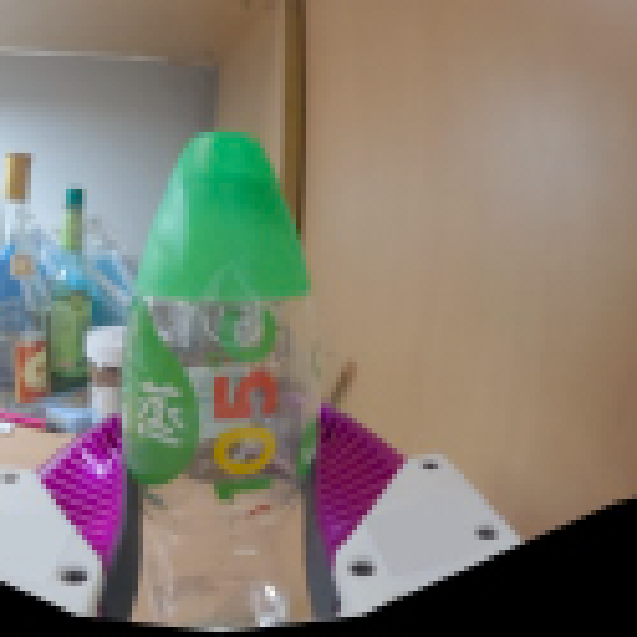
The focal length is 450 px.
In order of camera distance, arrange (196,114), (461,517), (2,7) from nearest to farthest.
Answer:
(461,517), (2,7), (196,114)

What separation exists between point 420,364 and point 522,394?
85 millimetres

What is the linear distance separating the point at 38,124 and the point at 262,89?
1.430ft

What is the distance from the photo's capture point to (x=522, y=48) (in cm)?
18.1

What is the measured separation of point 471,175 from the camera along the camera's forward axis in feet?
0.765

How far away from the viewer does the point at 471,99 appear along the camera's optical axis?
8.78 inches

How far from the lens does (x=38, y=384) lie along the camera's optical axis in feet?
1.292

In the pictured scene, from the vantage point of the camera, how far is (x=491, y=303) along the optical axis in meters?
0.229

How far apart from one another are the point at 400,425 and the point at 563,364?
137 millimetres

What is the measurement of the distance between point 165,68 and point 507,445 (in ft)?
2.528

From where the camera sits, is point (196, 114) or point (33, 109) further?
point (196, 114)

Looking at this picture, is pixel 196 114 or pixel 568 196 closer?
pixel 568 196

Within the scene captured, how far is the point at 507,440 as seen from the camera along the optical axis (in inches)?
8.58

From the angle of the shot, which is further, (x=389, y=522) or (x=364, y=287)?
(x=364, y=287)

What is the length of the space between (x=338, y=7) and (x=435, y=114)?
0.567 feet

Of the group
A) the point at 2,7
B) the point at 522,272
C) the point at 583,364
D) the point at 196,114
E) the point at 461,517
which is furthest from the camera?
the point at 196,114

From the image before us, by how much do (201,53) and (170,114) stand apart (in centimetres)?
19.4

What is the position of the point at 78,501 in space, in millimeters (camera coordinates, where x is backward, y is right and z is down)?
(-86, -51, 45)

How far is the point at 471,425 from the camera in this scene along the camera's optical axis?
24.3cm

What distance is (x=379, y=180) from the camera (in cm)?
31.2

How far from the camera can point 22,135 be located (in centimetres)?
57.3

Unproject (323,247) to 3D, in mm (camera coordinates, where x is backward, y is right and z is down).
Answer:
(-393, 5, -62)

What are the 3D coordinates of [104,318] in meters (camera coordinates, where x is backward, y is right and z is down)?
(-0.476, -0.244, 0.007)
